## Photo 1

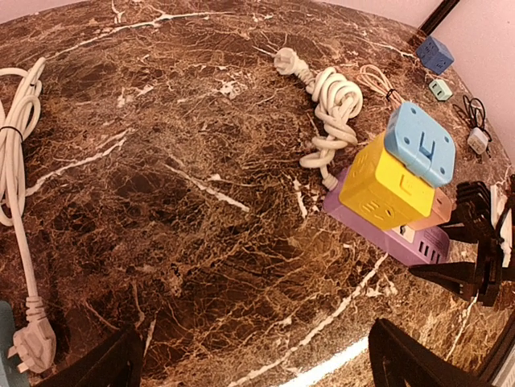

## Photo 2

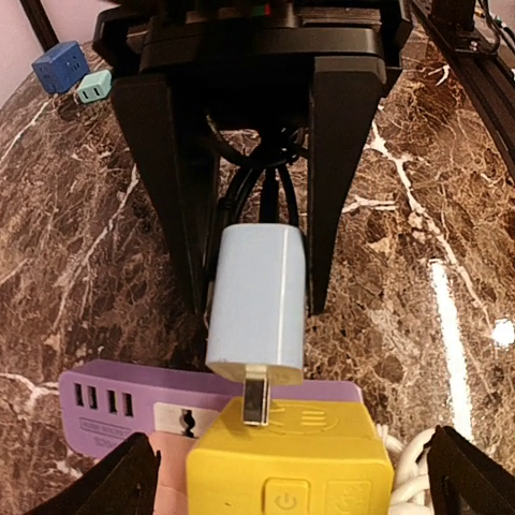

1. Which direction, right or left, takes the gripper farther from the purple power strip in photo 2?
right
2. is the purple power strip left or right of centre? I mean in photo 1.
right
